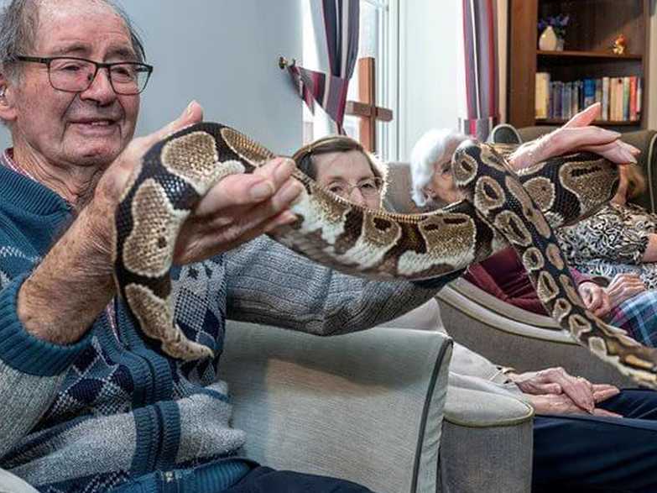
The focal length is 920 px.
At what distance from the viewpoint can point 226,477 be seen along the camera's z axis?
60.0 inches

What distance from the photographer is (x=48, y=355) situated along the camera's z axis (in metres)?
1.12

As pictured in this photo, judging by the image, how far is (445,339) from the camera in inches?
66.7

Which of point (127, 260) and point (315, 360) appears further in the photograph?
point (315, 360)

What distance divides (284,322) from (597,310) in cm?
146

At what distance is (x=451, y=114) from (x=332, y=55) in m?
2.06

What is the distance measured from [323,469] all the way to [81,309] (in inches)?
28.2

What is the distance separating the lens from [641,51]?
6445 mm

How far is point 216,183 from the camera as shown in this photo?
1011 mm

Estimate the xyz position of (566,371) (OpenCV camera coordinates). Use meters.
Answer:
(0.67, 0.35, 2.63)

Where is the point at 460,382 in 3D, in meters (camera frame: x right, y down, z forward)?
(0.28, 0.29, 1.98)

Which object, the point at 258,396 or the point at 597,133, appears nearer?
the point at 597,133

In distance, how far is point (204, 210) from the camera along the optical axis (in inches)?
39.6

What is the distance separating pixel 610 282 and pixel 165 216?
8.41ft

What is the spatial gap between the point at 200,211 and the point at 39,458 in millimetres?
569

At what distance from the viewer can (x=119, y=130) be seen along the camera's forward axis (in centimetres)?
163

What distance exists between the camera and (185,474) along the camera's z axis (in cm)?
146

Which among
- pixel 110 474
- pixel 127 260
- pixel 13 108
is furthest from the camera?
pixel 13 108

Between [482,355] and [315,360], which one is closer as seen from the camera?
[315,360]

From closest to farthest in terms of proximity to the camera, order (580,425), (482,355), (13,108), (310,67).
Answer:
(13,108) → (580,425) → (482,355) → (310,67)

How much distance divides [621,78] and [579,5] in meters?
0.65

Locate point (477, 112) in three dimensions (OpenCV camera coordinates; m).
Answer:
(0.92, -0.82, 5.69)

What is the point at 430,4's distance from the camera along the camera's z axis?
5.79 meters
